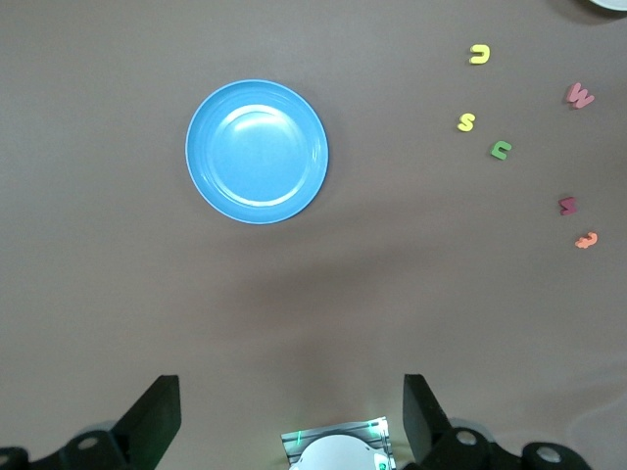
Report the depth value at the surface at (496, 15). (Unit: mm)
roughly 503 millimetres
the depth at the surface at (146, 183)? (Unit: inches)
roughly 21.9 inches
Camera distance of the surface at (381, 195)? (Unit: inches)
roughly 22.4 inches
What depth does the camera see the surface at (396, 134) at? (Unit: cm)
roughly 54.4 centimetres
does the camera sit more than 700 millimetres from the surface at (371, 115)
no
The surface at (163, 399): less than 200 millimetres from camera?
yes
